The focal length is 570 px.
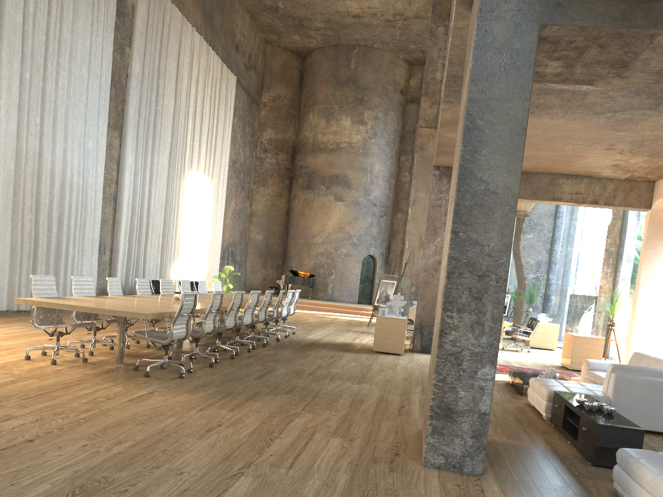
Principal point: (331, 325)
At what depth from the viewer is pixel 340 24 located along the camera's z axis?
75.4 ft

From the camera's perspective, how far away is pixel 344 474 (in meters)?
3.96

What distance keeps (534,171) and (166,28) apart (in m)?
11.2

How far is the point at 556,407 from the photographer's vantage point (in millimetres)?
6114

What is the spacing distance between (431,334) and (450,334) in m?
7.72

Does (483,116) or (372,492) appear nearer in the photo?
(372,492)

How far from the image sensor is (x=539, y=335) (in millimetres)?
15786

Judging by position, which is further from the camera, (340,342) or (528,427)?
(340,342)

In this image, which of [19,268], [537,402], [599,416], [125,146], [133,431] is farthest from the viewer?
[125,146]

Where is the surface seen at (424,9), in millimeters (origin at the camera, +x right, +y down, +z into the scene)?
(3427, -11661, 20985)

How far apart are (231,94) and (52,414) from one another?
63.9 ft

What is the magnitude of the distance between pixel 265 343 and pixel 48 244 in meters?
5.51

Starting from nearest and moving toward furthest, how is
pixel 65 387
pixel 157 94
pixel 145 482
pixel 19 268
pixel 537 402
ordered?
pixel 145 482 → pixel 65 387 → pixel 537 402 → pixel 19 268 → pixel 157 94

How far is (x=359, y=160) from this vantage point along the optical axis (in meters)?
25.2

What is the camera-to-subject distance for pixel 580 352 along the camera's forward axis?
11.4 metres

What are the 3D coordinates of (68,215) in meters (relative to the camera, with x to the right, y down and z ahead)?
(-5.82, -2.45, 12.62)

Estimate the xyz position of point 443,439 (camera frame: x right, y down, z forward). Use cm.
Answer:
(85, 86, 428)

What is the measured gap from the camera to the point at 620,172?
1054cm

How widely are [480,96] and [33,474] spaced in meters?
3.87

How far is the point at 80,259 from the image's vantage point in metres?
13.3

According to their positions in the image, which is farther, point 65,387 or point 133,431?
point 65,387

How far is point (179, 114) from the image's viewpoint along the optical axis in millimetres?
17436

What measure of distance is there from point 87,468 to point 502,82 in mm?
3840
